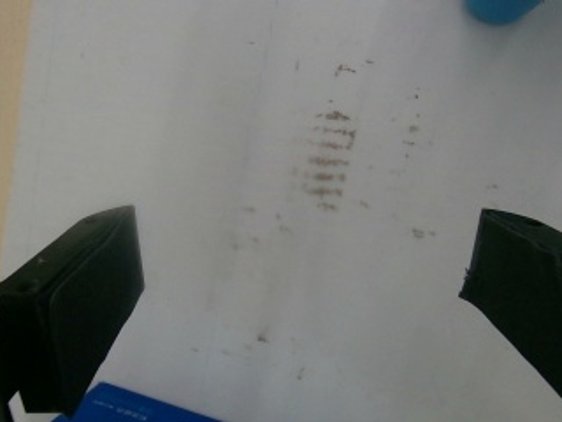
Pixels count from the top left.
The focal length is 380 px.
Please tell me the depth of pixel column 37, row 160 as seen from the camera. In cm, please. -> 31.8
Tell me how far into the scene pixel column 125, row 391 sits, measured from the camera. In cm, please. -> 32.2
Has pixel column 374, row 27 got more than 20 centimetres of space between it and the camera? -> Yes.
